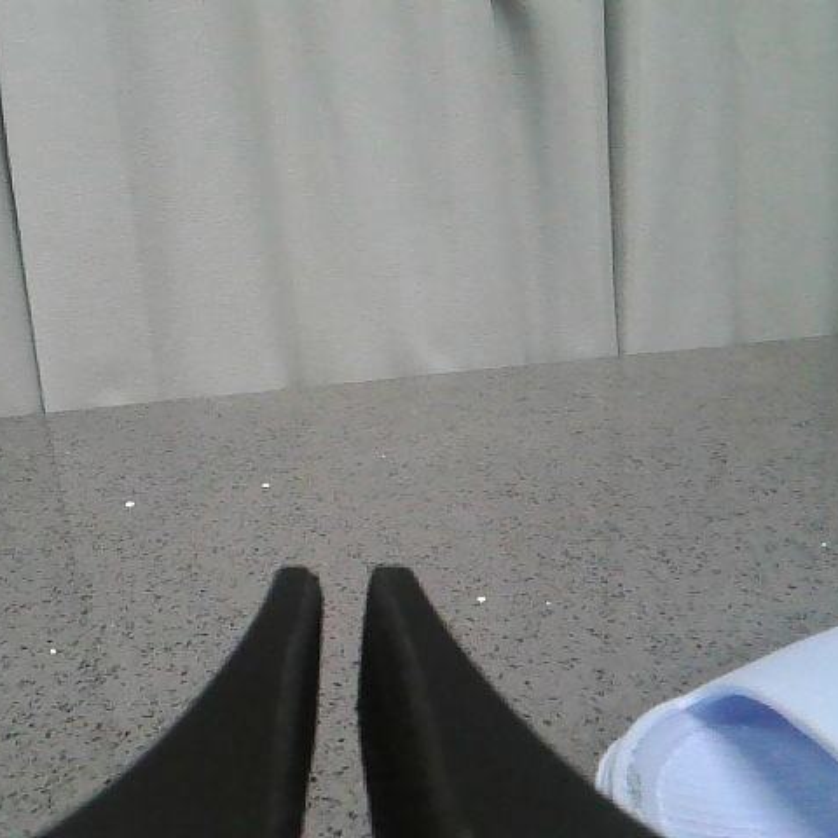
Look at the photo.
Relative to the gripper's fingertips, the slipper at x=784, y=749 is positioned 116 millimeters to the right, 97 millimeters down and 80 millimeters forward.
